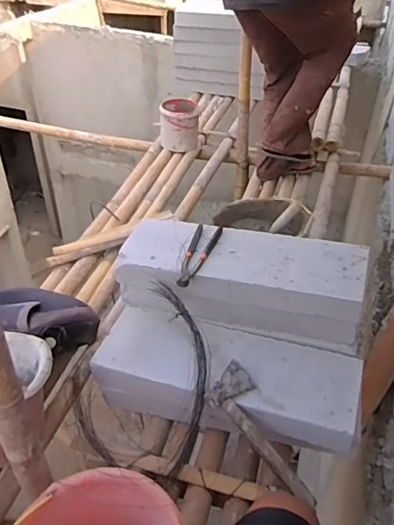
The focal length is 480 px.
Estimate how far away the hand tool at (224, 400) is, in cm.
101.7
